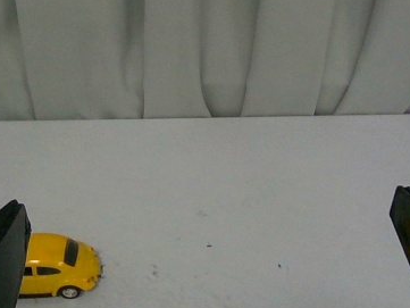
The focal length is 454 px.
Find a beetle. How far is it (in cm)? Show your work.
Pixel: (60, 265)
Opposite edges: (60, 296), (64, 235)
Size in pixels = sqrt((64 - 60)^2 + (296 - 235)^2) = 61 px
Real size: about 5.1 cm
Distance = focal length * real size / size in pixels = 454 * 5.1 / 61 = 38.0 cm
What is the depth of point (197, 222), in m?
0.448
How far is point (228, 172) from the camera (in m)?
0.513
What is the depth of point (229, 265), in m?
0.403
